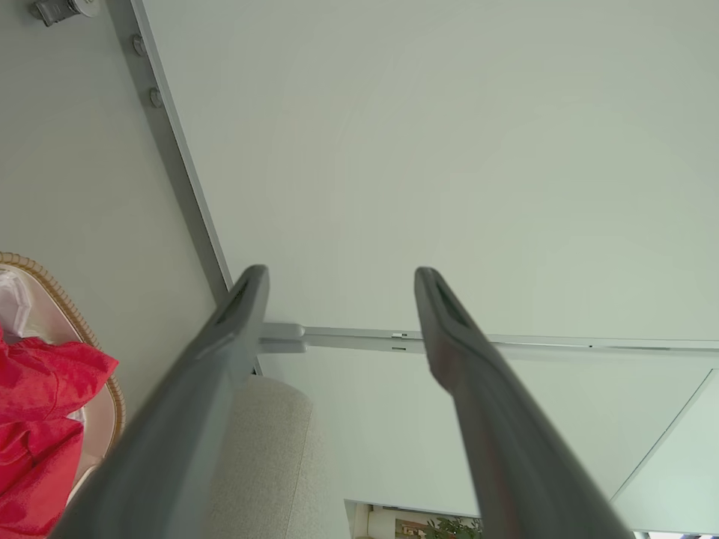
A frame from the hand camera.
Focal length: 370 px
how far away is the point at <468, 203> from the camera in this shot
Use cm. About 75.1 cm from the camera.
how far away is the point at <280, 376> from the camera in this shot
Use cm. About 111.2 cm from the camera.
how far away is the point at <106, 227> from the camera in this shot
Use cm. About 61.9 cm from the camera.
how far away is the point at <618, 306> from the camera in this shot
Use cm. About 85.1 cm from the camera.
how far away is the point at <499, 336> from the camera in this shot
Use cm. About 92.8 cm from the camera.
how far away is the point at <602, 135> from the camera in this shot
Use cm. About 65.1 cm from the camera.
